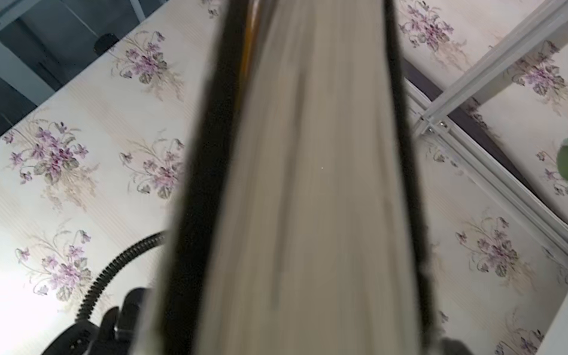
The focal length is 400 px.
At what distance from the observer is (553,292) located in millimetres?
793

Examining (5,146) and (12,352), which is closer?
(12,352)

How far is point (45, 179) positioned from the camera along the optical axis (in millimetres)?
750

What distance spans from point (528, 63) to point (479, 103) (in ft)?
0.526

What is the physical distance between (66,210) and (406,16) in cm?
71.9

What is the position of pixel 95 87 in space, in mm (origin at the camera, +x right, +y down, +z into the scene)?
(-363, -166, 787)

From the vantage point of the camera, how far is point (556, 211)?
79.5 centimetres

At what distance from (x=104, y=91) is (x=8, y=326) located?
0.401 metres

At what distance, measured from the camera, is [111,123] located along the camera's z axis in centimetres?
77.9

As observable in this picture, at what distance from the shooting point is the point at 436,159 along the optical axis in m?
0.821

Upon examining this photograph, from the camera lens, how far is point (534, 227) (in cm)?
80.1

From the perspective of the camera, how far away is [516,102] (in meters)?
0.704

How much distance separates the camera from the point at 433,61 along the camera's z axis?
79.6 centimetres

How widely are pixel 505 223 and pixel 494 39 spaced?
36.0 cm

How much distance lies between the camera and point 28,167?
74.9cm

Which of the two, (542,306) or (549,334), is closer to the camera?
(549,334)

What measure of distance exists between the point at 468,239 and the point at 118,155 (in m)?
0.695

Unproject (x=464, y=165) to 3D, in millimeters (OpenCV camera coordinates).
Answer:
(376, -26, 820)

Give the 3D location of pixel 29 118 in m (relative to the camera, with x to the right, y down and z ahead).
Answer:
(-0.468, -0.107, 0.763)

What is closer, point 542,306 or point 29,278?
point 29,278

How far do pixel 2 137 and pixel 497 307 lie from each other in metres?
0.965
